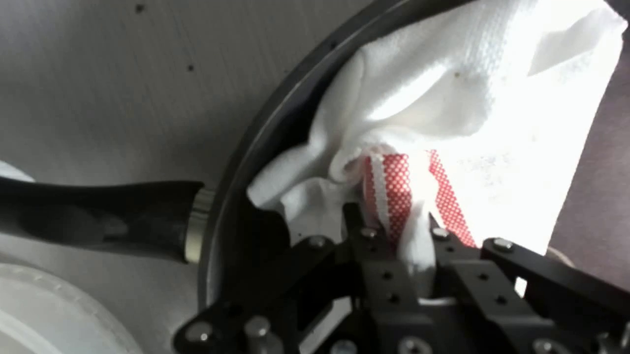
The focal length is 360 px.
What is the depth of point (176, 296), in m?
0.241
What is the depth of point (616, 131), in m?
0.169
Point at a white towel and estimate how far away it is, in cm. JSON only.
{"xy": [460, 102], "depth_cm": 14.9}
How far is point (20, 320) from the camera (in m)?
0.201
